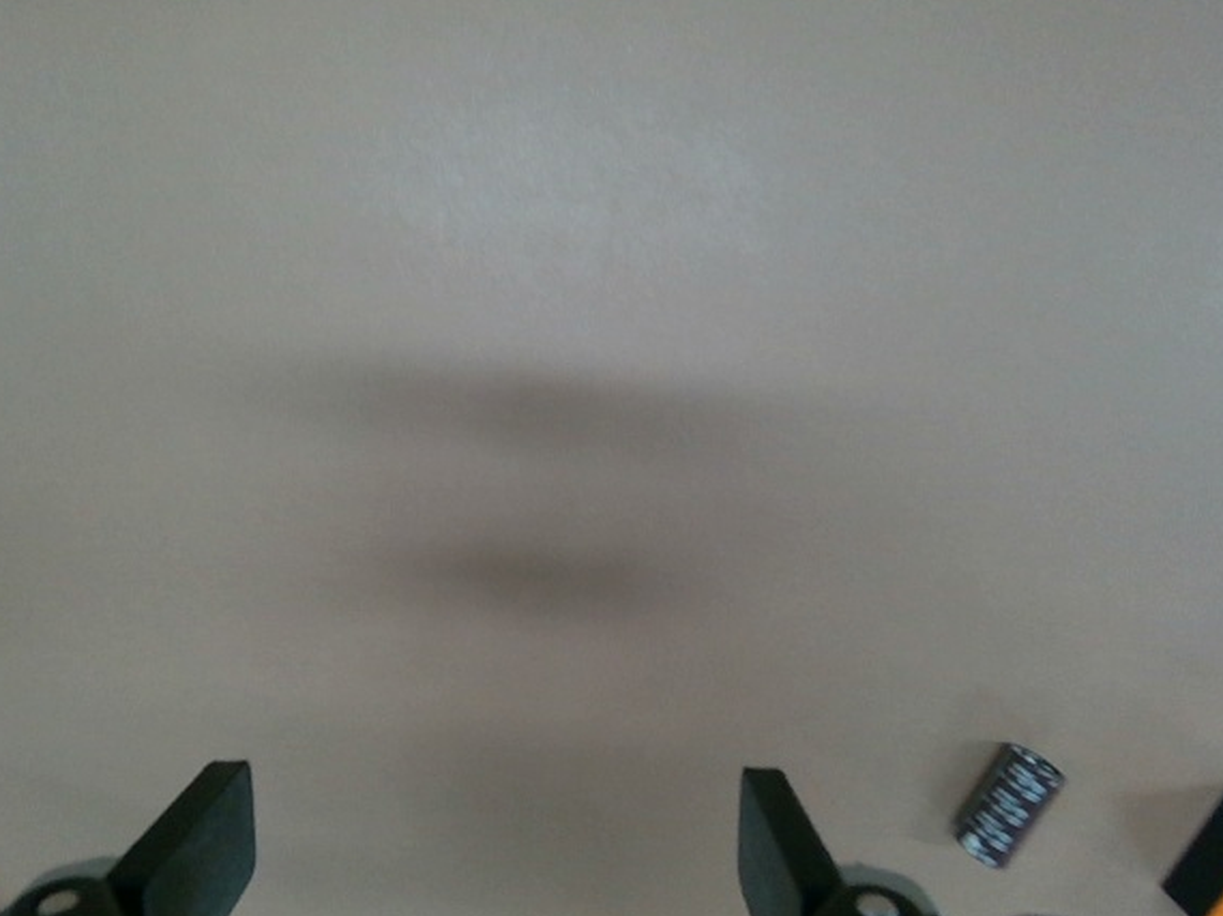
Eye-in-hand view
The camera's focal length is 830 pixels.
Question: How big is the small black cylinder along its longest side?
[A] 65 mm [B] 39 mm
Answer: A

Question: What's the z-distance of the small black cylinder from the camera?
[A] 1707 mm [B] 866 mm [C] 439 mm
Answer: C

